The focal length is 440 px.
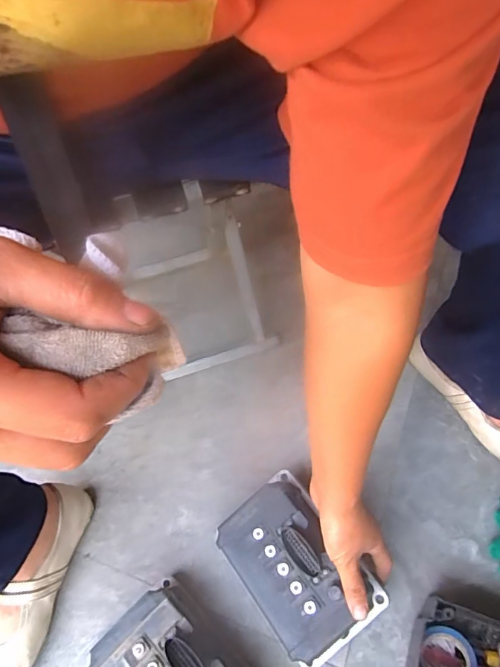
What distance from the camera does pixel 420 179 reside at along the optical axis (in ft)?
0.711

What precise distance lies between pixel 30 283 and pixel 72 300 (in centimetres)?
1.5

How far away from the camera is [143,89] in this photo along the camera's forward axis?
31.2 cm

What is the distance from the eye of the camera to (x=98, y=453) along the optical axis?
0.653 m

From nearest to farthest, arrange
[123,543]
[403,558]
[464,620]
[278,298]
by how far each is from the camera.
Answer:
[464,620] → [403,558] → [123,543] → [278,298]

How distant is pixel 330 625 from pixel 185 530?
22.7 centimetres

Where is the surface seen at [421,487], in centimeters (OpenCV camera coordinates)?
(23.5, 21.2, 57.2)

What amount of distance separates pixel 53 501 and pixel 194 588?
0.661ft

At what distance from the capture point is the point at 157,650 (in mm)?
436

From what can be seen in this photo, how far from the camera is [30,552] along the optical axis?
19.39 inches

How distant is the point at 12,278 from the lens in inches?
6.53

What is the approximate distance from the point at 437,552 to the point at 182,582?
0.317m

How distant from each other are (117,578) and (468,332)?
52.4cm

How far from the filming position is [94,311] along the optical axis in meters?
0.173

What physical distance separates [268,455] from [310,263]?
37.7 centimetres

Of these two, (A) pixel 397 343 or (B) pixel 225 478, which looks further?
(B) pixel 225 478

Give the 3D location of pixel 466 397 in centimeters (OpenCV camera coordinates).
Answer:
(29.4, 8.7, 57.5)

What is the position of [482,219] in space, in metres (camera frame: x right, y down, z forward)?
(0.169, -0.081, 0.316)

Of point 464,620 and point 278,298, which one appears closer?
point 464,620

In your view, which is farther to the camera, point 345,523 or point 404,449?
point 404,449

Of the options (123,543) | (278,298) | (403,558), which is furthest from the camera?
(278,298)

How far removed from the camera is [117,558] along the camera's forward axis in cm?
55.5

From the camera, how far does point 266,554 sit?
463 mm
